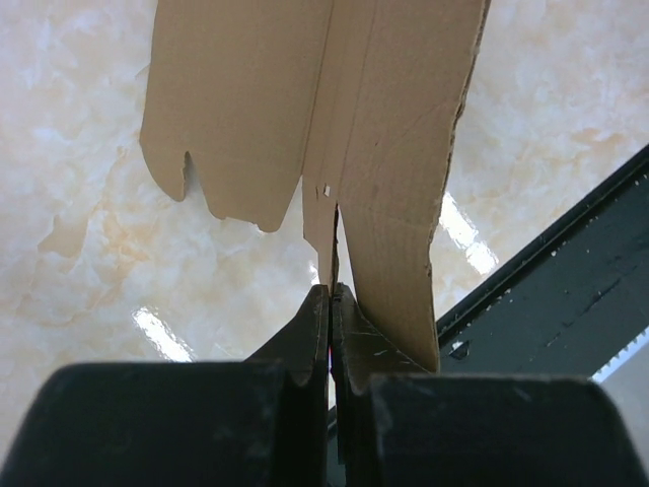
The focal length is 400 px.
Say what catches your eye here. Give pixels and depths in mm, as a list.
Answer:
- paper box (385,122): 113 mm

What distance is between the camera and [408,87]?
105 mm

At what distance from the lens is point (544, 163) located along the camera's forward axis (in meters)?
0.346

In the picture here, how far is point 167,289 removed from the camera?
313 millimetres

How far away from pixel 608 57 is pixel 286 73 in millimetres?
287

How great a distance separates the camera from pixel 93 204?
0.302m

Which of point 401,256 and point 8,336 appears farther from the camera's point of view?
point 8,336

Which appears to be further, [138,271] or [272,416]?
[138,271]

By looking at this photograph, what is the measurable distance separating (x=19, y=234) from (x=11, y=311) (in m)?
0.060

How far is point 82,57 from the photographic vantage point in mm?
293

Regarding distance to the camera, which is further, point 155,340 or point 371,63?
point 155,340

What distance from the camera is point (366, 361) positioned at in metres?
0.079

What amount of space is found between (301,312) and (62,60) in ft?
0.999

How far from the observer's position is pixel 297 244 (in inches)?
12.74

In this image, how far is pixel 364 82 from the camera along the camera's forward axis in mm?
119

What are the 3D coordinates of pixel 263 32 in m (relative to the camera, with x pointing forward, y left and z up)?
(0.284, 0.048, 0.152)

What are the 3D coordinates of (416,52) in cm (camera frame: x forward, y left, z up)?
(10.2, -2.2, 5.0)

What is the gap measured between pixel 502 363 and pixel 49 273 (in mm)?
381
